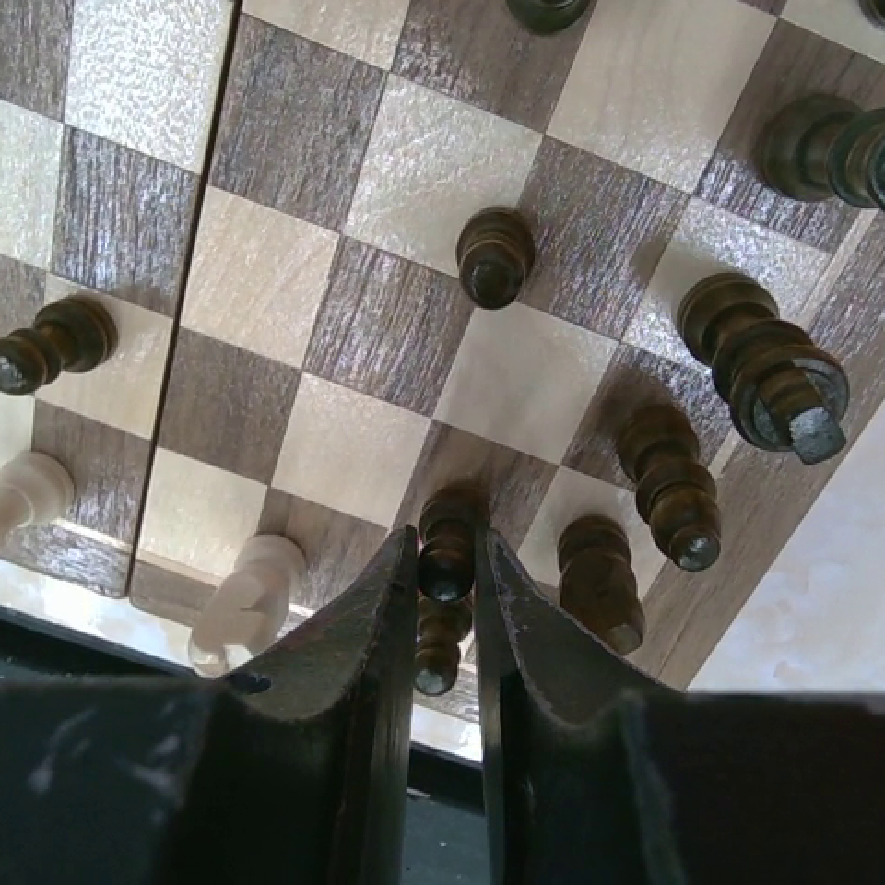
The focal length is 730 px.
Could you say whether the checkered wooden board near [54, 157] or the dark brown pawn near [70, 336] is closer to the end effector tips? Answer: The dark brown pawn.
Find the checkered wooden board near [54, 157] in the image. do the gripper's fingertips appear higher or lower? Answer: Lower.
